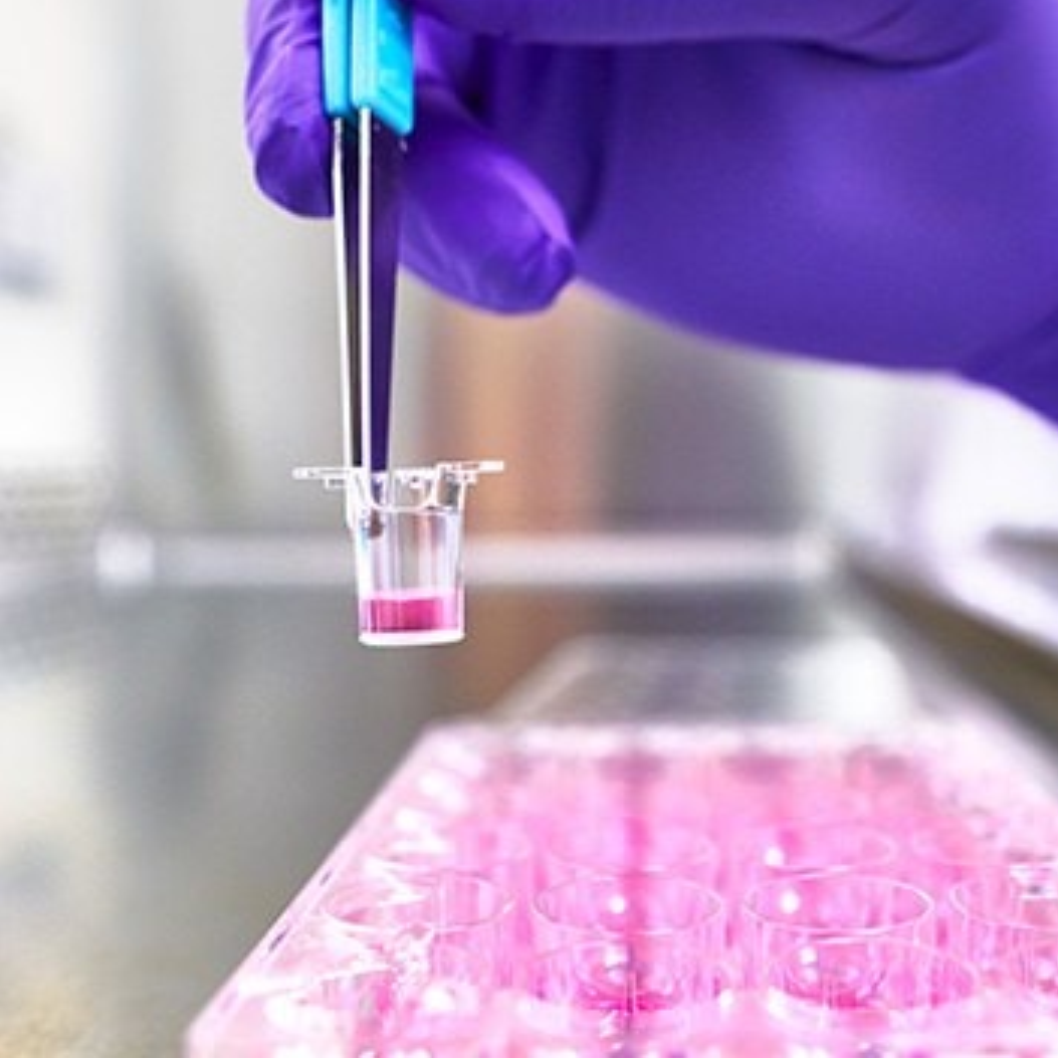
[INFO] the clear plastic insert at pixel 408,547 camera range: 20.8cm.
